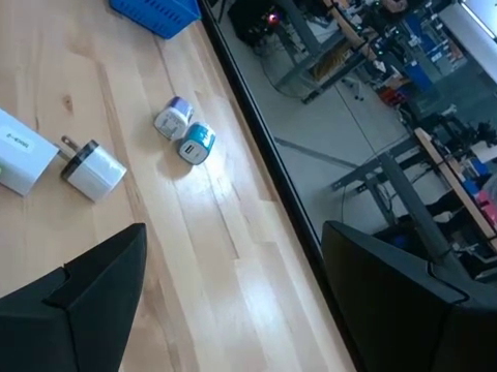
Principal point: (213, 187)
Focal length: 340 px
The white charger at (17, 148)'s position minus the fingertip position, in camera axes x right, y down, z forward, units of cm: what is it? -> (-13.1, -4.0, 9.8)
In cm, what are the coordinates of the white plug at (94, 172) in a camera-aligned frame (x right, y down, z forward) whose origin is the gripper's fingertip point? -> (-9.2, -2.6, 12.5)
